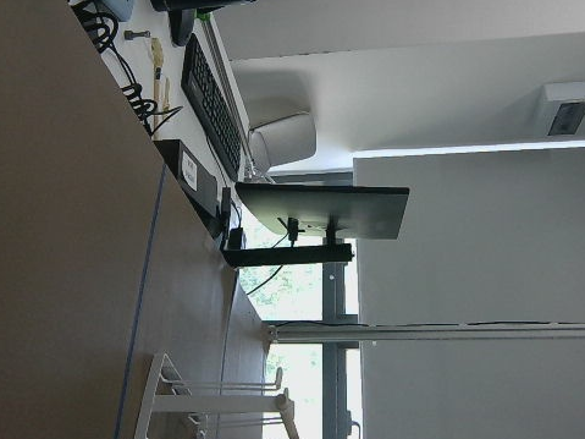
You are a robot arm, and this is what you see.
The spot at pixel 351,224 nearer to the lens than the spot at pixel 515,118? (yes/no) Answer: yes
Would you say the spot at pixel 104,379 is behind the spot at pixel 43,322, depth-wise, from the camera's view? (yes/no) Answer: yes
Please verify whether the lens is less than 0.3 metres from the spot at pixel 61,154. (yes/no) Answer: no
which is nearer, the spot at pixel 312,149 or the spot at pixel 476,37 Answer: spot at pixel 476,37
